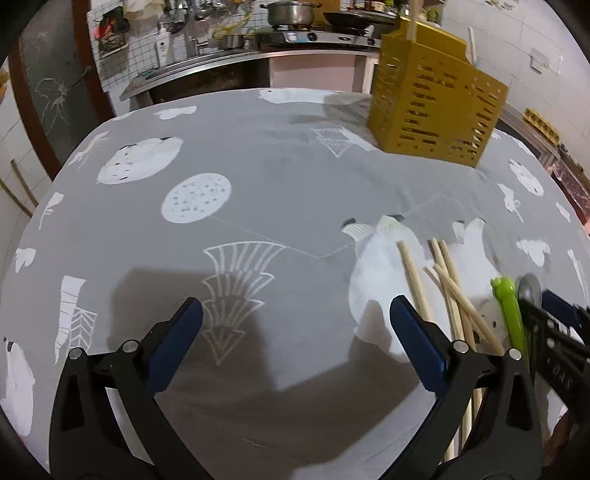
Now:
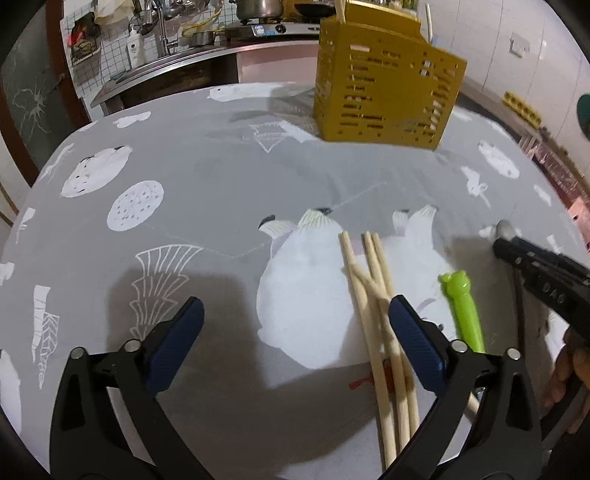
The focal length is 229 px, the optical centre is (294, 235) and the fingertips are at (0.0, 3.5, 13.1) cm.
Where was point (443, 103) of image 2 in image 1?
[485, 123]
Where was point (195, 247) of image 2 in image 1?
[277, 245]
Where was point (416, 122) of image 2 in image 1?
[461, 140]
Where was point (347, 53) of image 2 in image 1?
[414, 72]
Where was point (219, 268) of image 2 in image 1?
[306, 267]
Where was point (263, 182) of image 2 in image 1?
[337, 186]
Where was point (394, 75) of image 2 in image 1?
[450, 96]
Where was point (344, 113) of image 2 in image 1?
[404, 127]
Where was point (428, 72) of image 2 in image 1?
[477, 94]
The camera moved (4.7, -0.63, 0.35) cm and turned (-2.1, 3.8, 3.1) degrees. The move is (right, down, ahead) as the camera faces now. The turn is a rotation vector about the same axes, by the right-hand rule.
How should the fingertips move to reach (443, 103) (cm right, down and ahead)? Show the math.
Match in image 1: (485, 123)
Lens distortion: too large to triangulate
Estimated depth ≈ 18.2 cm
Right of the camera ≈ 16.5 cm
Down from the camera ≈ -14.7 cm
From the fingertips = (right, down, depth) − fingertips = (16.5, -14.7, 18.2) − (0.0, 3.5, 13.1) = (16.5, -18.2, 5.1) cm
Would closing now pinch that exact spot? no
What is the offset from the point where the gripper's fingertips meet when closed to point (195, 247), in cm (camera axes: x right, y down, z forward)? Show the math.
Match in image 1: (277, 245)
Lens distortion: too large to triangulate
Estimated depth ≈ 14.5 cm
Right of the camera ≈ -6.8 cm
Down from the camera ≈ 0.9 cm
From the fingertips = (right, down, depth) − fingertips = (-6.8, 0.9, 14.5) − (0.0, 3.5, 13.1) = (-6.8, -2.6, 1.4) cm
Would closing now pinch that exact spot? no
